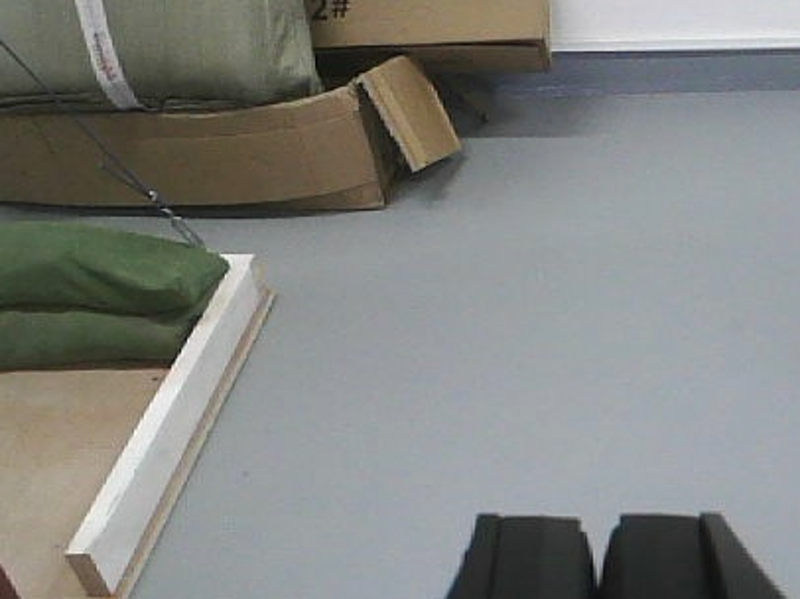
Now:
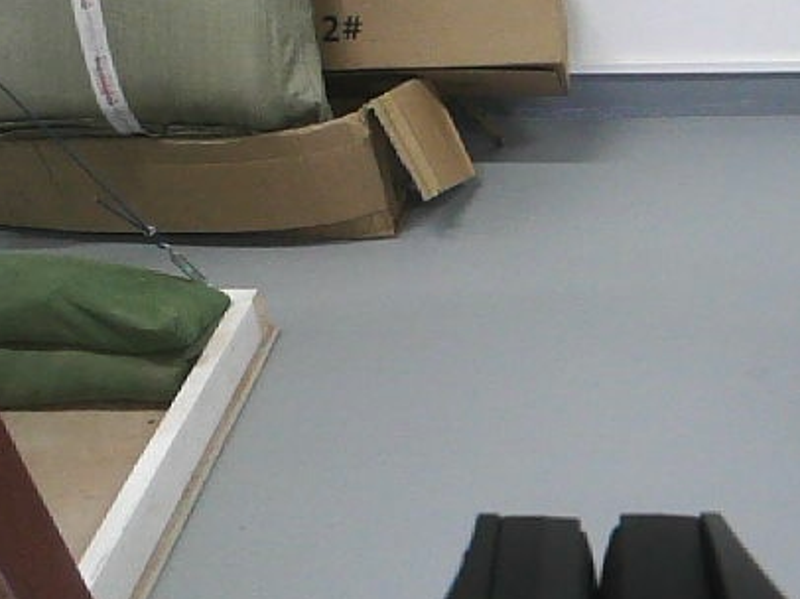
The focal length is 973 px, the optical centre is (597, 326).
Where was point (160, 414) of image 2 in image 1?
[163, 371]
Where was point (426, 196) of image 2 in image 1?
[415, 167]
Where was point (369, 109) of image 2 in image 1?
[358, 83]
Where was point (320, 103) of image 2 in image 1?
[310, 77]
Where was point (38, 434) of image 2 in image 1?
[45, 391]
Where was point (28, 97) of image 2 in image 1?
[29, 73]
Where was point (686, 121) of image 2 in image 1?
[665, 97]
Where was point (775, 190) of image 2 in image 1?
[750, 160]
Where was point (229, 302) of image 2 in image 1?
[228, 266]
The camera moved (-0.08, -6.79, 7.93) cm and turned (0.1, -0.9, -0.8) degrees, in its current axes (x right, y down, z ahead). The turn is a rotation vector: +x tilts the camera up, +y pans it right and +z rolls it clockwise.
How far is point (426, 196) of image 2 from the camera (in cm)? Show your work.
Match in image 1: (415, 167)
Lens distortion: small
Without the rotation = (415, 167) rotated by (-0.1, 0.9, 0.8) degrees = (433, 167)
Shift in y = 167 - 196 = -29 px
Pixels from centre = 167 - 326 = -159 px
Depth = (focal length * move down - pixels from centre * move ahead) / shift = (973 * (-6.79) - (-159) * 7.93) / (-29) = (-6606.67 - (-1260.87)) / (-29) = -5345.8 / (-29) = 184.3 cm
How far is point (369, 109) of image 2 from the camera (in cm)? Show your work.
Match in image 1: (358, 83)
Lens distortion: small
Without the rotation = (358, 83) rotated by (-0.1, 0.9, 0.8) degrees = (378, 83)
Shift in y = 83 - 109 = -26 px
Pixels from centre = 83 - 326 = -243 px
Depth = (focal length * move down - pixels from centre * move ahead) / shift = (973 * (-6.79) - (-243) * 7.93) / (-26) = (-6606.67 - (-1926.99)) / (-26) = -4679.68 / (-26) = 180.0 cm
